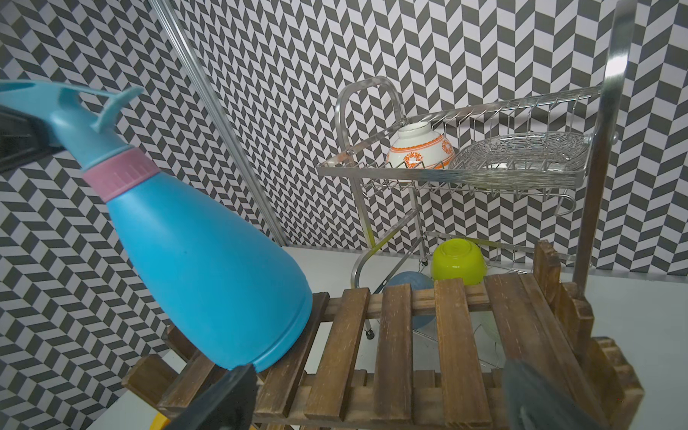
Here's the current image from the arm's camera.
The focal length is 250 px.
Operator: depth from camera for the spot at (438, 312)
Use cm.
Robot: 17.5
Operator: Could you check if the spot at (453, 358) is closer to the camera than 9 centimeters? Yes or no?
Robot: No.
Operator: The blue spray bottle located at (208, 272) — depth? Use cm.
Robot: 16.5
Operator: I want to know how far the brown slatted shelf rack located at (400, 335) is from the camera. Use cm.
Robot: 17.2
Operator: Camera distance of the spot at (348, 365)? Use cm.
Robot: 16.7
